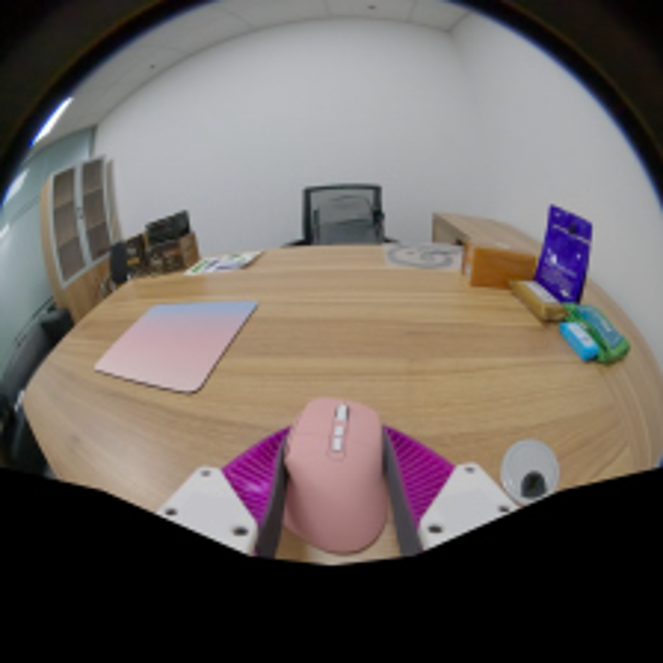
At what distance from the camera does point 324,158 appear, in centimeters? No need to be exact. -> 146 cm
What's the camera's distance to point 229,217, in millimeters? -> 1748 mm
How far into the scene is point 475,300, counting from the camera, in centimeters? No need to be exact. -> 38 cm
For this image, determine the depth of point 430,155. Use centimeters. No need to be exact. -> 134 cm
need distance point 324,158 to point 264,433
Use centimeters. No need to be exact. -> 177 cm
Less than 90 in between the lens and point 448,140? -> Yes
